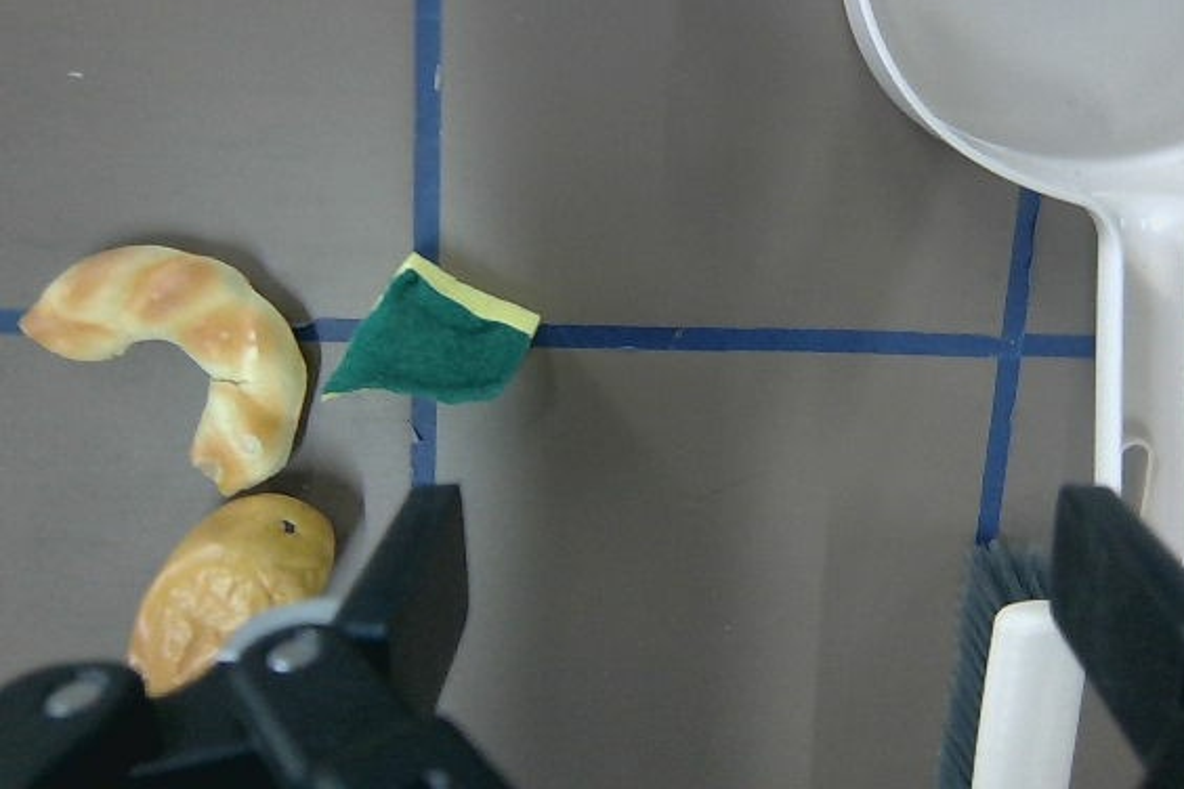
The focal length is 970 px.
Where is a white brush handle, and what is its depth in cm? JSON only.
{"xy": [1033, 674], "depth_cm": 36.0}
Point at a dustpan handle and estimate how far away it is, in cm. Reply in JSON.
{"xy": [1145, 254], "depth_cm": 37.9}
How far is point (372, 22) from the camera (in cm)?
36.6
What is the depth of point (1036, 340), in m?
0.408
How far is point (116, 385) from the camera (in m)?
0.378
